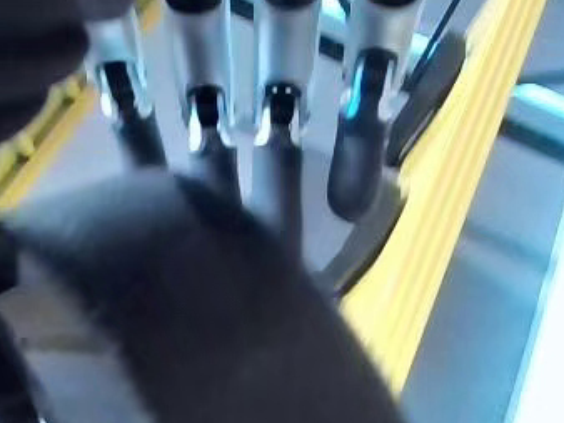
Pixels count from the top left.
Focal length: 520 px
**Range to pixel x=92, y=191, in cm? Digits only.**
13.8

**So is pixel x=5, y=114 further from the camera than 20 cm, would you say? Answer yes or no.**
no

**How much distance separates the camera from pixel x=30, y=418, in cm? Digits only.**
23.6

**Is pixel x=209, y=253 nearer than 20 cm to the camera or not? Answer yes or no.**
yes

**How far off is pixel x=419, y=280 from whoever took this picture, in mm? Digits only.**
434

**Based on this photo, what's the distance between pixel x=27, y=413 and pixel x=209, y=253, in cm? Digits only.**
17.2

